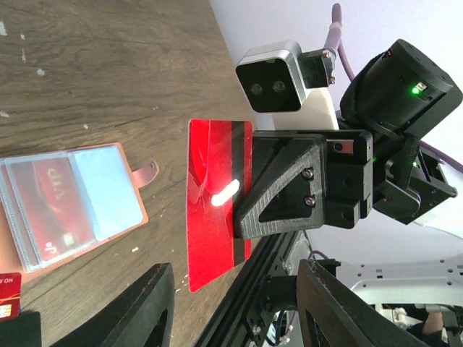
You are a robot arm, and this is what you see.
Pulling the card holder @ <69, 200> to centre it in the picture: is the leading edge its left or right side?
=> right
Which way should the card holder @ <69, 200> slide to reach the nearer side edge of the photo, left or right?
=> left
